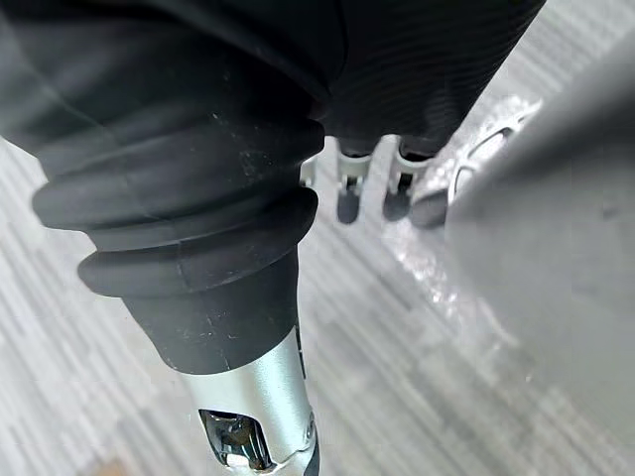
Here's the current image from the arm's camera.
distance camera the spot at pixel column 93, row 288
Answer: 0.063 metres
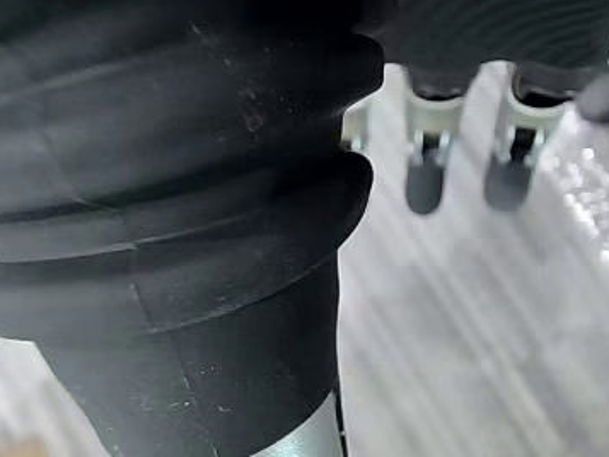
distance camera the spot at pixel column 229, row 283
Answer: 0.060 metres
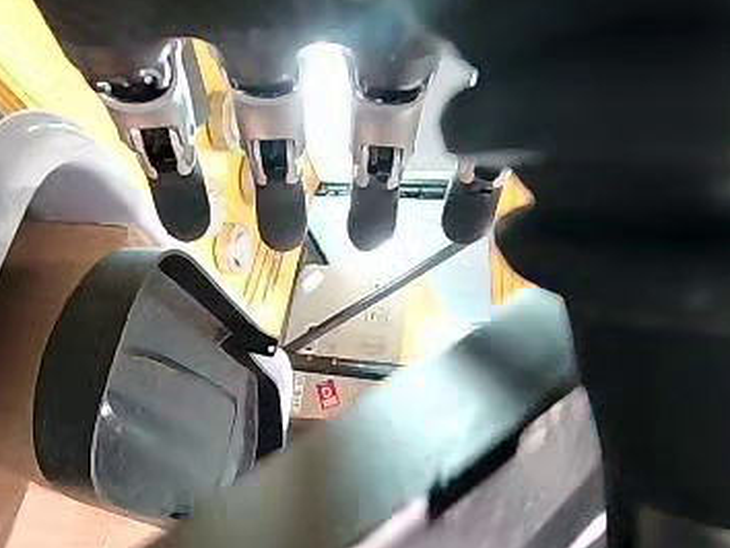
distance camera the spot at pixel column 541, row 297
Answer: 0.113 metres
